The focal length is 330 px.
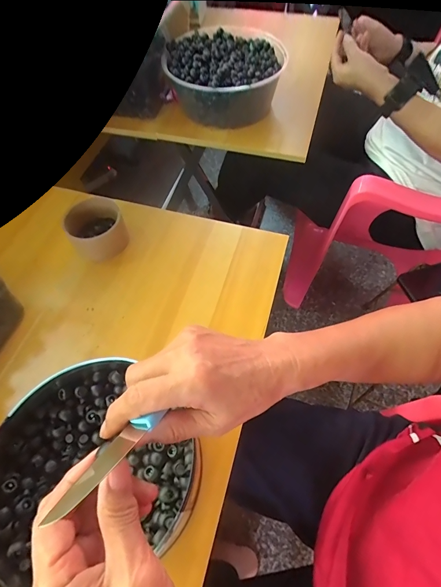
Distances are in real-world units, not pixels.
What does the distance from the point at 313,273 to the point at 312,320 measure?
0.169 meters

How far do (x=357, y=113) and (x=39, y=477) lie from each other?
0.827 meters

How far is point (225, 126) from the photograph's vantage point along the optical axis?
26.20 inches

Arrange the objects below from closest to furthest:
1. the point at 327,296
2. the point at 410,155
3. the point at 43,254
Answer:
the point at 43,254, the point at 410,155, the point at 327,296

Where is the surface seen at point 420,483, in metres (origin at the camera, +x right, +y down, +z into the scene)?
(0.135, 0.129, 0.220)

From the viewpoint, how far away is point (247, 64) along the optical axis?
0.610 m

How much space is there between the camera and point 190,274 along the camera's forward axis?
47.7cm

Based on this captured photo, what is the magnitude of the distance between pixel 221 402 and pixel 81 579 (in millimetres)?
120

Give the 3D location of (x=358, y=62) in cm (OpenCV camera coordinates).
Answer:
(25.1, -42.2, 59.2)

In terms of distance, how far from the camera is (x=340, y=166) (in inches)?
26.45

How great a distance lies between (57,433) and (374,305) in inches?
36.15

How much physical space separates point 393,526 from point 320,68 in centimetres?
78.0

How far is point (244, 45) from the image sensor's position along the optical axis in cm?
65.9

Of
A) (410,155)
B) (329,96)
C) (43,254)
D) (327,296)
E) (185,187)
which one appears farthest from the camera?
(185,187)

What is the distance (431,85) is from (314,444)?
2.049 feet

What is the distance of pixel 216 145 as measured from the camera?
2.071 ft

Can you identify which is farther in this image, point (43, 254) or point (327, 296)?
point (327, 296)

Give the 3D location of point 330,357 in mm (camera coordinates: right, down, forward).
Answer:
(91, 53, 269)

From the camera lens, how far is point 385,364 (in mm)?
305

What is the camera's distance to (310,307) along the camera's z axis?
3.399 ft

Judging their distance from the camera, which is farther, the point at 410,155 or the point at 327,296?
the point at 327,296

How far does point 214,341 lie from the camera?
0.260 m
